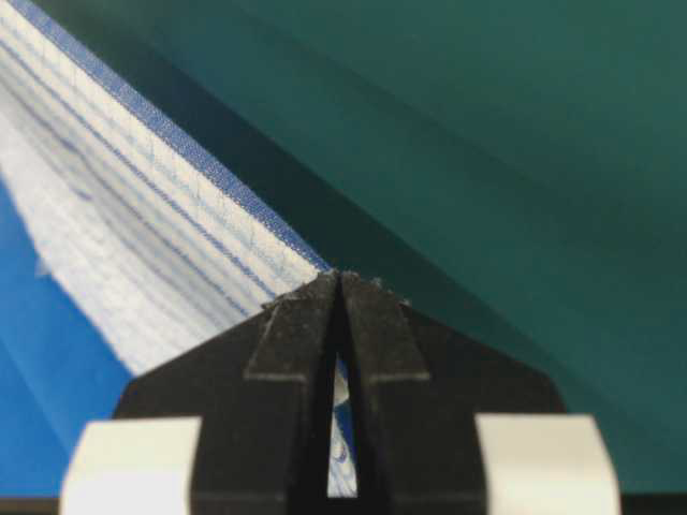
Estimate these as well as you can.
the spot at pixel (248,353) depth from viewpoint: 98 millimeters
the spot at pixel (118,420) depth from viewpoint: 81 millimeters
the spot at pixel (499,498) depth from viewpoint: 77 millimeters
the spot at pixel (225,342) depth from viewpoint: 103 millimeters
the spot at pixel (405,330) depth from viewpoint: 111 millimeters
